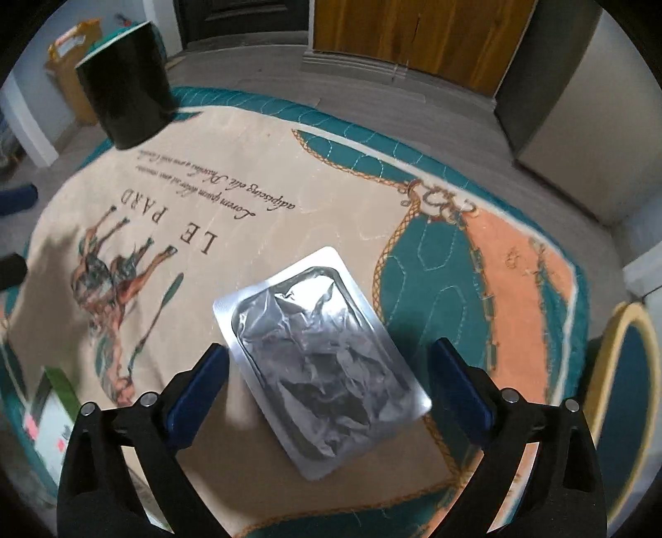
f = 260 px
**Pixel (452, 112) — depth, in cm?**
60.9 centimetres

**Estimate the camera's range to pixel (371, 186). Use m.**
0.153 metres

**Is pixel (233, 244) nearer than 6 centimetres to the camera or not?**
No

